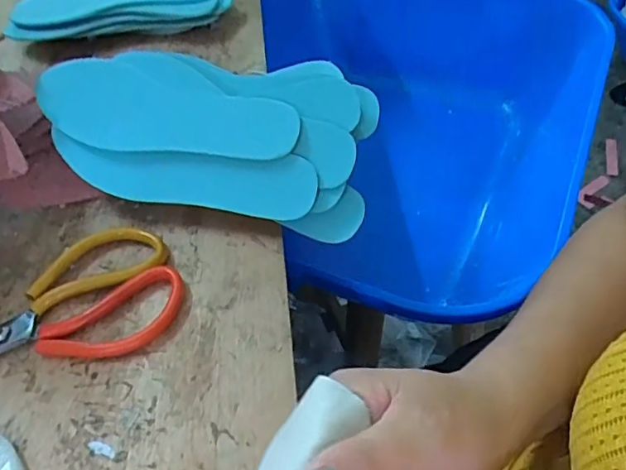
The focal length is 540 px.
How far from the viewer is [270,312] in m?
0.383

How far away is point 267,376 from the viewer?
0.350 metres

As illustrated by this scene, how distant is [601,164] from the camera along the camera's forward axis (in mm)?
1387

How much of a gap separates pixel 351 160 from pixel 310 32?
632 mm

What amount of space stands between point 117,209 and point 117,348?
0.130m

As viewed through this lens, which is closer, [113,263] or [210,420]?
[210,420]

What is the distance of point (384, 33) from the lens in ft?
3.091

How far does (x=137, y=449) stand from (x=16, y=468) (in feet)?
0.234

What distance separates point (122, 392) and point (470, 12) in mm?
782

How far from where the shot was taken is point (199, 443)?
32.9 centimetres

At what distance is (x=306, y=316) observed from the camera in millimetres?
1093

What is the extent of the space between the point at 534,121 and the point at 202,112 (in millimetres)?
590

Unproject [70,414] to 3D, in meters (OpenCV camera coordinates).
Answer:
(-0.155, 0.115, 0.345)

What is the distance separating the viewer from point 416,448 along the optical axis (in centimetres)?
19.8

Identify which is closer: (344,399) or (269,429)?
(344,399)

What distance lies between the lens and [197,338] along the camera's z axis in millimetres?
373

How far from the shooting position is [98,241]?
0.415 m

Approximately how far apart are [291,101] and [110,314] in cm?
21.1

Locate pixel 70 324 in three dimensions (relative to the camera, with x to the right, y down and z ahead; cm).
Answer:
(-17.2, 6.4, 38.2)

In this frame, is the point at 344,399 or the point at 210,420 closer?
the point at 344,399

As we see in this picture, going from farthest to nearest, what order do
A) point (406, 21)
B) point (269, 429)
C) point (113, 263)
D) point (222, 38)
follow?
point (406, 21) > point (222, 38) > point (113, 263) > point (269, 429)

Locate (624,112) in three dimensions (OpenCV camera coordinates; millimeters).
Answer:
(868, -342, 1501)

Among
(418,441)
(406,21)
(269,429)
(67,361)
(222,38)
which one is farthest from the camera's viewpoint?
(406,21)
